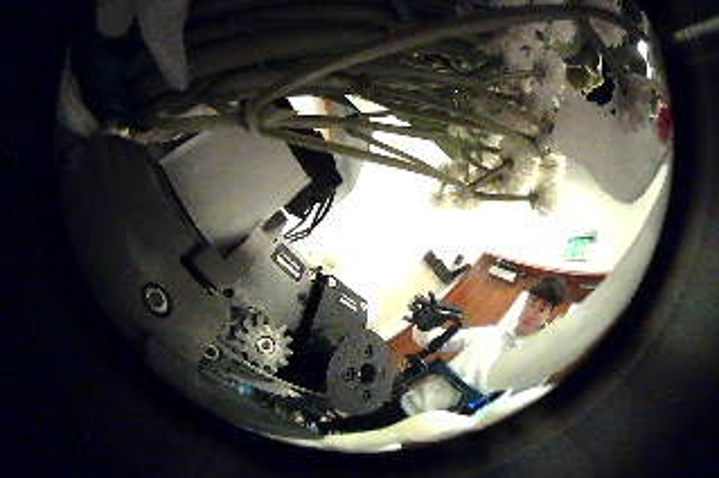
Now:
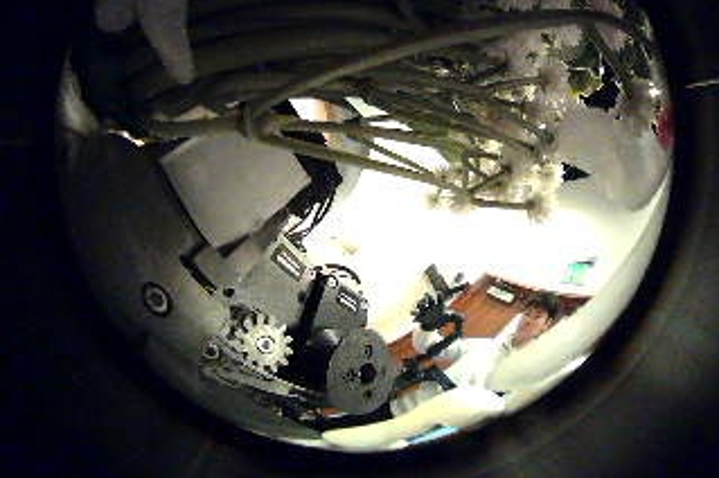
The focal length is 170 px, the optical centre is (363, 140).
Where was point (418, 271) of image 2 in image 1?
[416, 257]
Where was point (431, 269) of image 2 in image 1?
[430, 255]
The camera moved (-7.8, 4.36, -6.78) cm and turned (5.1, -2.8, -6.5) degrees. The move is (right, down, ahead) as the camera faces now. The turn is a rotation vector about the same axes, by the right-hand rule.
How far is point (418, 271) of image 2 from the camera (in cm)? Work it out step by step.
In image 1: (416, 257)
Lens distortion: too large to triangulate
Depth ≈ 115.5 cm
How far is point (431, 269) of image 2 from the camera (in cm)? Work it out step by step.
In image 1: (430, 255)
Lens distortion: too large to triangulate
Depth ≈ 115.9 cm
